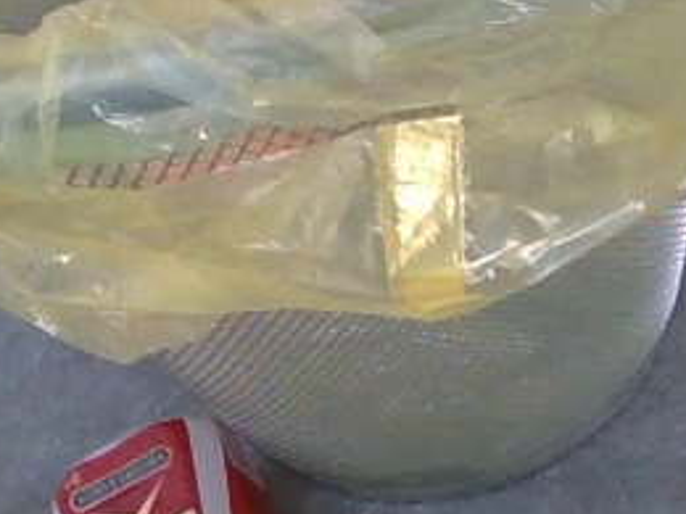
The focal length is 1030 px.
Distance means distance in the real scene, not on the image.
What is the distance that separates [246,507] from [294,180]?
0.697 feet

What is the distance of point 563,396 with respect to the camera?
325 millimetres

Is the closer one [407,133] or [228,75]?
[228,75]

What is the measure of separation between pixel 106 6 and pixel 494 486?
278 millimetres

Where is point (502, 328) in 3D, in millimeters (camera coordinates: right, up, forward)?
(41, -18, 261)

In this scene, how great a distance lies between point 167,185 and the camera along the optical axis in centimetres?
15.8

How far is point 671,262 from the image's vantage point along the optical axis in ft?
1.034

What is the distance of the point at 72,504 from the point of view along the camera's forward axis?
0.357 meters

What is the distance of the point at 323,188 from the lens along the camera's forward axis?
0.560 feet

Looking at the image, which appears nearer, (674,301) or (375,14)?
(375,14)

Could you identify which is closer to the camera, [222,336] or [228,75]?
[228,75]

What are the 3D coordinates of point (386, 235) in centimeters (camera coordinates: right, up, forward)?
(0.8, 0.4, 18.1)

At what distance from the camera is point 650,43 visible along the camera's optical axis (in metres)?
0.180

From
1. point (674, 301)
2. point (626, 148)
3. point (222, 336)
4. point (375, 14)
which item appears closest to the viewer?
point (375, 14)

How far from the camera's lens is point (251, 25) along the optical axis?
0.135m

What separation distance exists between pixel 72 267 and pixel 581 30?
0.284ft

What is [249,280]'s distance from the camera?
178mm

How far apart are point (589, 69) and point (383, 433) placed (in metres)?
0.163

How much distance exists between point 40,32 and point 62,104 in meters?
0.013

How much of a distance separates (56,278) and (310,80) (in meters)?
0.059

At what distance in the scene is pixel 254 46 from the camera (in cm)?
13.4

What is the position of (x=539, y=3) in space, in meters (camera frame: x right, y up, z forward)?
(0.026, 0.033, 0.135)

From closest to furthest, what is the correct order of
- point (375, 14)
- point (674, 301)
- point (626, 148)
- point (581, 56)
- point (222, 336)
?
point (375, 14) < point (581, 56) < point (626, 148) < point (222, 336) < point (674, 301)
